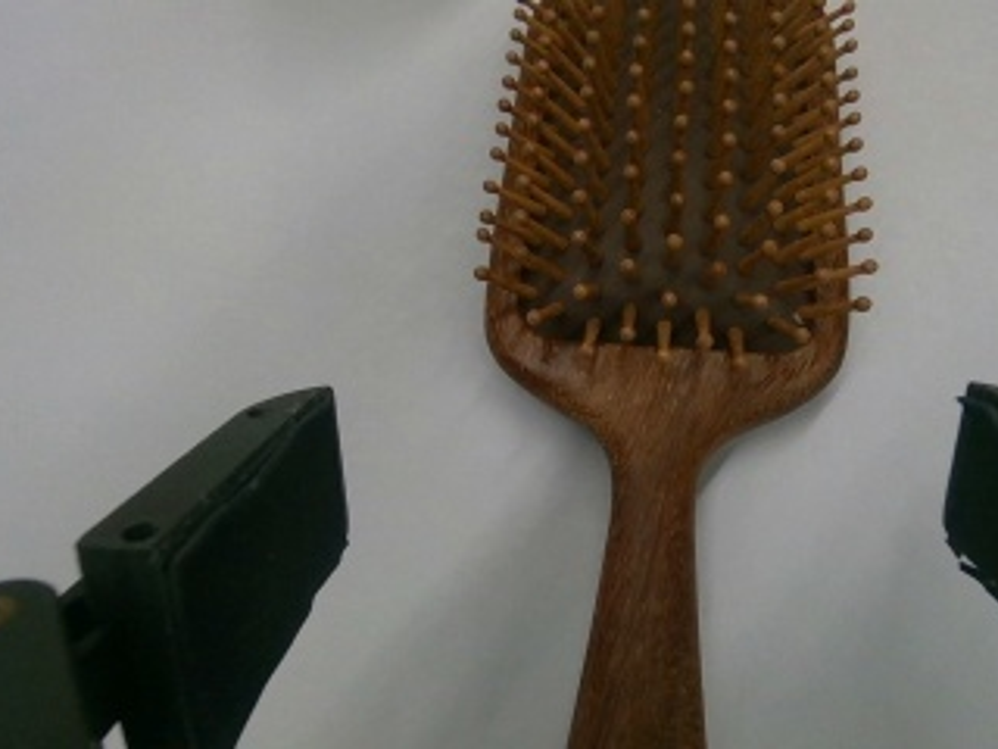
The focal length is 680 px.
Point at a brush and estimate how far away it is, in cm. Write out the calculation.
Position in the image: (668, 273)
Endpoints: (513, 374), (831, 374)
Apparent span = 831 - 513 = 318 px
Physical span ~ 6.9 cm
Depth = focal length * physical span / apparent span = 680 * 6.9 / 318 = 14.8 cm
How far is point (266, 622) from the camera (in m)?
0.073
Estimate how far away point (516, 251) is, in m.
0.146
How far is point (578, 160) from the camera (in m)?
0.151
